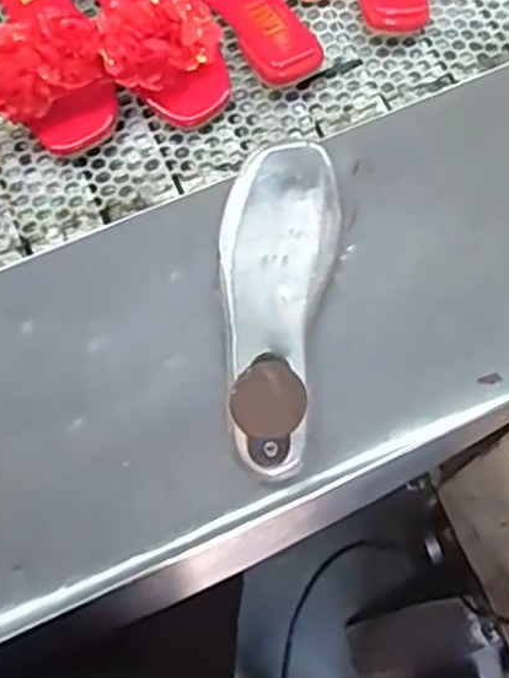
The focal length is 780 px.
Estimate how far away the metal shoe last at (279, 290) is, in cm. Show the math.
Edge pixels: (298, 141), (252, 470)
Actual size ~ 23.5 cm
Size in the image = sqrt((298 - 252)**2 + (470 - 141)**2) = 332 px
Depth = focal length * actual size / size in the image = 780 * 23.5 / 332 = 55.2 cm
